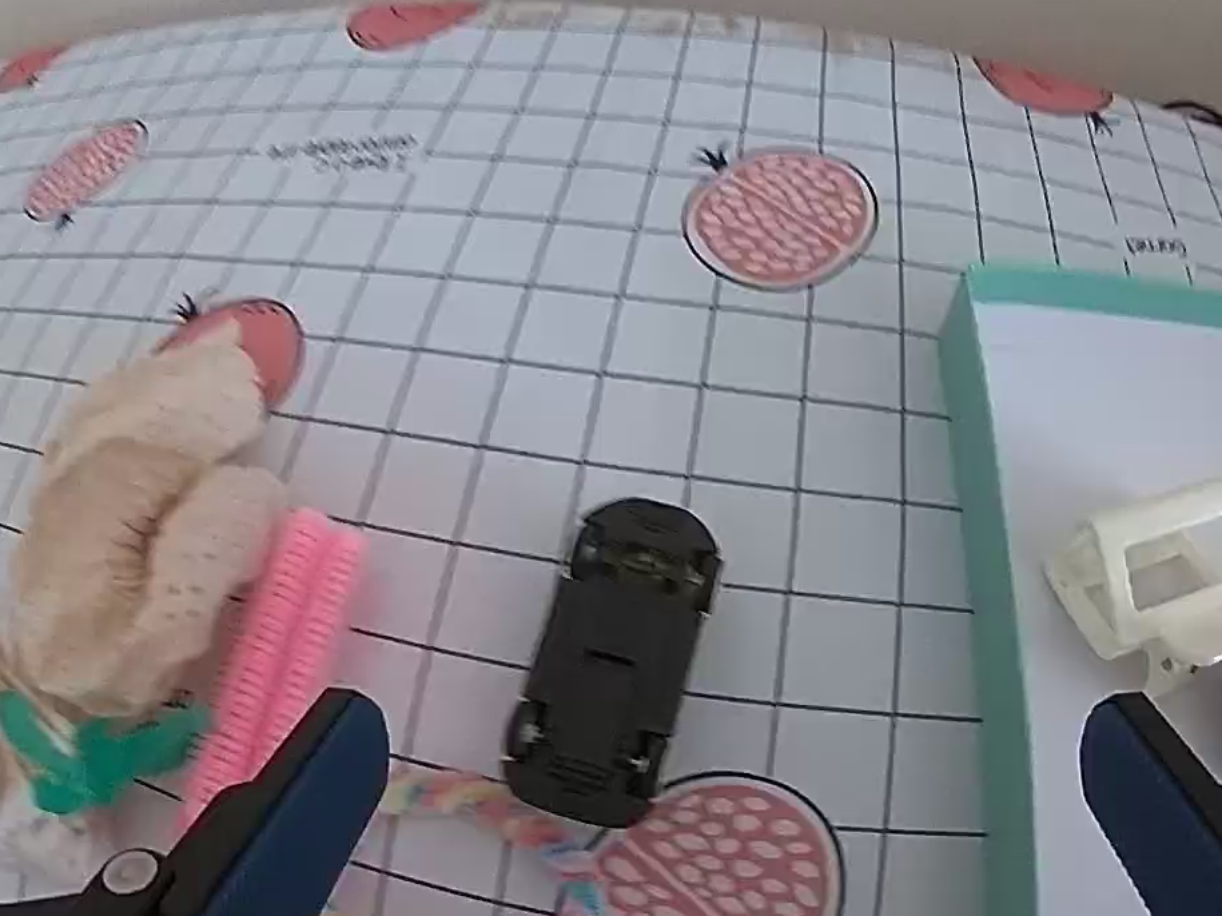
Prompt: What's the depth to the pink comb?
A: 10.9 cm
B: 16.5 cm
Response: B

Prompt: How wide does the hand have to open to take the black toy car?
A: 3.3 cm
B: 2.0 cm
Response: A

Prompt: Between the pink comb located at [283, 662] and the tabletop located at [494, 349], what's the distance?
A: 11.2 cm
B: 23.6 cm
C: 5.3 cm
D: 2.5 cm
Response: A

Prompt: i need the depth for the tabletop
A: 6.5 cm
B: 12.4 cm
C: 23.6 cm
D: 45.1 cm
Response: C

